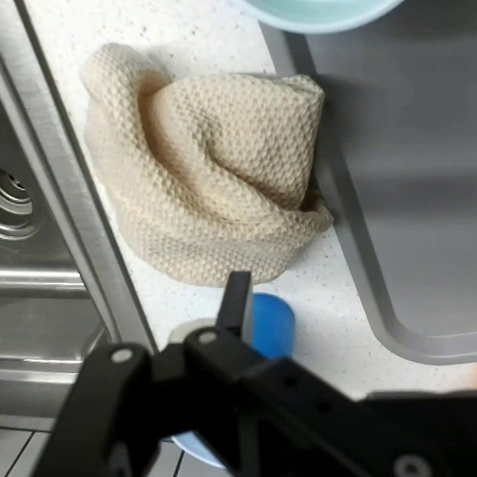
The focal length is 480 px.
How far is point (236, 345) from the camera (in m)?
0.109
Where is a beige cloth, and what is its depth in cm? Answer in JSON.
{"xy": [200, 141], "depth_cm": 27.7}
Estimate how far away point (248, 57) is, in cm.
30.0
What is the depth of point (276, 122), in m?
0.273
